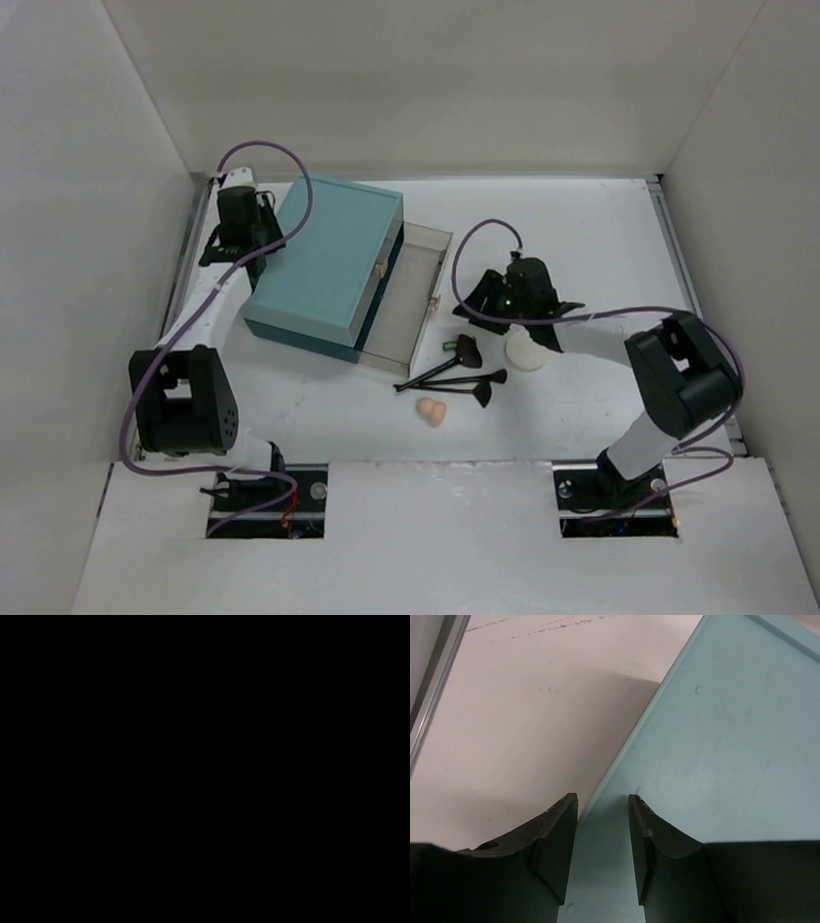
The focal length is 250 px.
In this wrist-cam shot, is the metal rail near x=429, y=699 right of the fingers?
Answer:
no
Question for the scene: gripper goes 10 cm ahead in its facing direction — is the metal rail near x=429, y=699 still beyond it?
Answer:
yes
